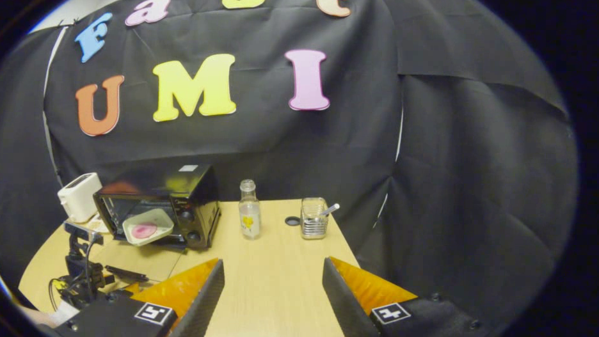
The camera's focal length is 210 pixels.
Straight-line distance, the surface at (302, 125) to the surface at (203, 129)?
A: 22.3 inches
B: 15.6 inches
B
Straight-line distance, the surface at (255, 277) to the surface at (353, 313)?
A: 10.8 inches
B: 16.4 inches
C: 4.7 inches
D: 7.1 inches
B
Straight-line distance, the surface at (228, 70) to the surface at (435, 222)?
A: 75.5 inches
B: 140.9 inches
C: 21.7 inches
D: 40.5 inches
D
the surface at (228, 70) vs the surface at (353, 313), which is further away
A: the surface at (353, 313)
B: the surface at (228, 70)
B
Give me the depth of the surface at (302, 125).
A: 31.6 inches
B: 68.4 inches
C: 148.3 inches
A
Need depth of the surface at (255, 277) from the camera.
A: 16.0 inches
B: 9.4 inches
A
Who is nearer to the camera, the surface at (182, 185) or the surface at (435, 222)?
A: the surface at (435, 222)
B: the surface at (182, 185)
B
How far back from the lens is the surface at (203, 129)?
A: 28.9 inches
B: 16.9 inches
C: 9.8 inches
A
